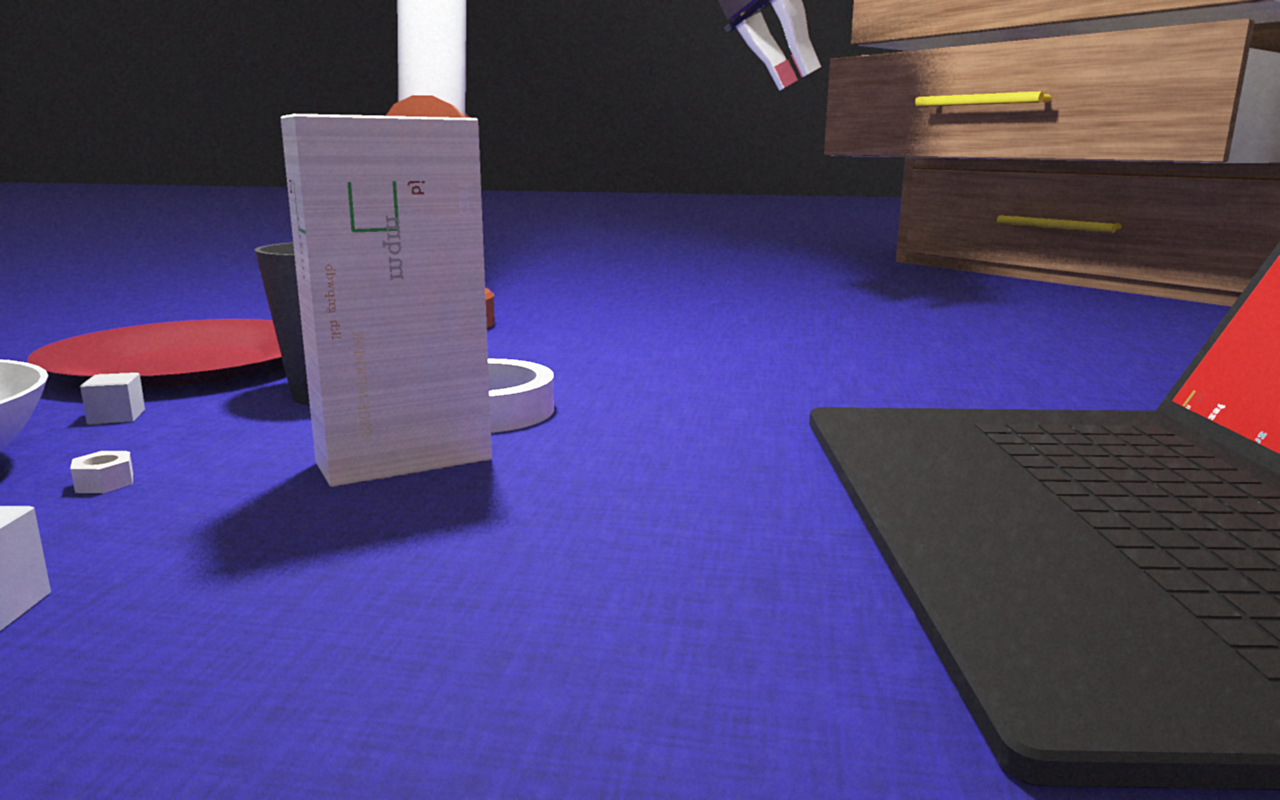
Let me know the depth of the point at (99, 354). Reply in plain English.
27.6 in or so.
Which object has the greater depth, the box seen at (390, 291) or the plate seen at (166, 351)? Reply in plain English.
The plate sits farther back.
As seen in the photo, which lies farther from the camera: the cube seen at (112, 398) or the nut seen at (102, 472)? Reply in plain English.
The cube is the more distant one.
